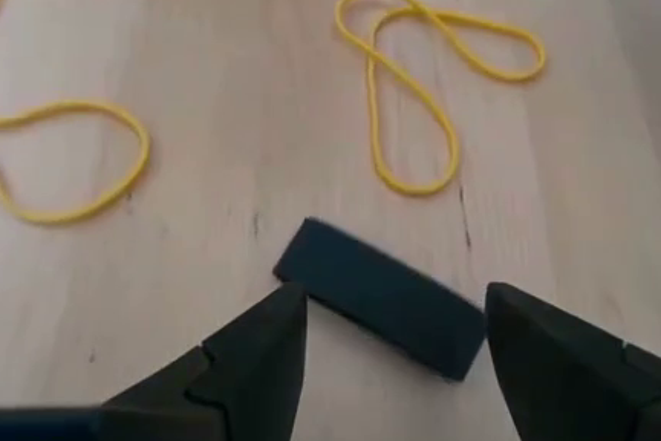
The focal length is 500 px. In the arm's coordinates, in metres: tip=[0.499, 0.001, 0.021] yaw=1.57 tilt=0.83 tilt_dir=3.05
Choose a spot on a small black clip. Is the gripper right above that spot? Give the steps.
Small black clip: at (381, 302)
Where the gripper would land: (386, 332)
Error right in the image ≈ -0.002 m
Error up in the image ≈ 0.008 m
Image right, in the arm's axes = (cos(yaw), sin(yaw)) = (cos(1.57), sin(1.57)) = (0.001, 1.000)
Image up, in the arm's axes = (-sin(yaw), cos(yaw)) = (-1.000, 0.001)
Move = error right * image right + error up * image up = -0.002 * (0.001, 1.000) + 0.008 * (-1.000, 0.001) = (-0.008, -0.002) m
Target = tip + move = (0.499, 0.001) + (-0.008, -0.002) = (0.491, -0.001) m
Length of the move = sqrt((-0.008)^2 + (-0.002)^2) = 0.008 m
Lined up (within 0.02 m)? 0.008 < 0.02, so yes
